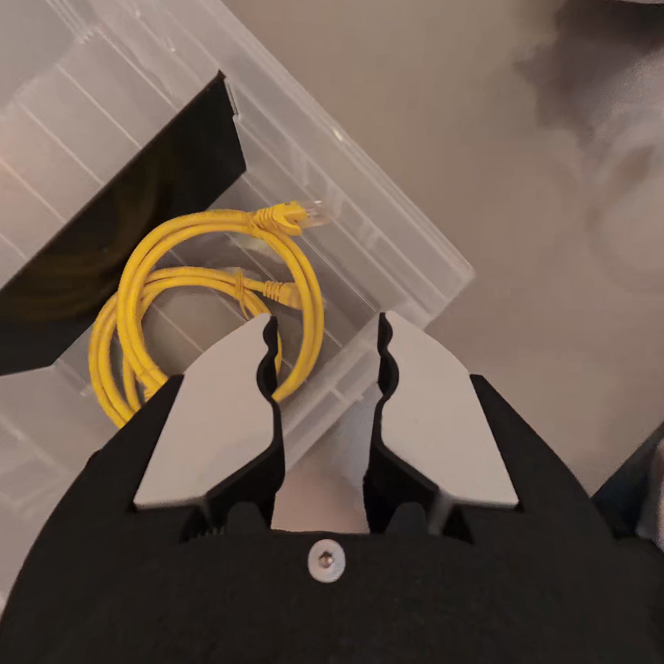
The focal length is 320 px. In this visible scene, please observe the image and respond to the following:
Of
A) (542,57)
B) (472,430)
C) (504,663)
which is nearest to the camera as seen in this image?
(504,663)

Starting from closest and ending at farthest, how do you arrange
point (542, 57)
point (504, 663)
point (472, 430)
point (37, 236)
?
1. point (504, 663)
2. point (472, 430)
3. point (37, 236)
4. point (542, 57)

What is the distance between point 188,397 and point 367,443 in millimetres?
167

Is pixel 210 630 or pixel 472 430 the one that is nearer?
pixel 210 630

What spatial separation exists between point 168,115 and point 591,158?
29.5 cm

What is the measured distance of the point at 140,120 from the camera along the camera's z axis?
0.213 meters

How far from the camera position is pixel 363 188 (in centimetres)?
16.0

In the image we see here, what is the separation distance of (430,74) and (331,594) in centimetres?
28.8

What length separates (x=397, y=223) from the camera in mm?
161

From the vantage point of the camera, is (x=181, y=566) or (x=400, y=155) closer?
(x=181, y=566)

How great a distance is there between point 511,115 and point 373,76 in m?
0.100

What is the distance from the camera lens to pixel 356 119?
22.2cm

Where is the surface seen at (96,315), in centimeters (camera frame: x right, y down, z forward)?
(-15.4, -1.0, 20.8)

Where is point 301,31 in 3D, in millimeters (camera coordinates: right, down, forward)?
(-21, -201, 220)

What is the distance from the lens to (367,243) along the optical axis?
0.622 feet

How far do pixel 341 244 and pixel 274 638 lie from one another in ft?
0.659

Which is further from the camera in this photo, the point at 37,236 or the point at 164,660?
the point at 37,236

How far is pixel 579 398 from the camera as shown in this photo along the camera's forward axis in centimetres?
23.3

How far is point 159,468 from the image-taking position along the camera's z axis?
6.6cm

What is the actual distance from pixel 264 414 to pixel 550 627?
0.062 m

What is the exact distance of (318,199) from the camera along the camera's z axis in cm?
19.9

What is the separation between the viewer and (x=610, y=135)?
232 millimetres

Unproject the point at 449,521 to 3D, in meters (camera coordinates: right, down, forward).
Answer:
(0.023, 0.038, 0.062)
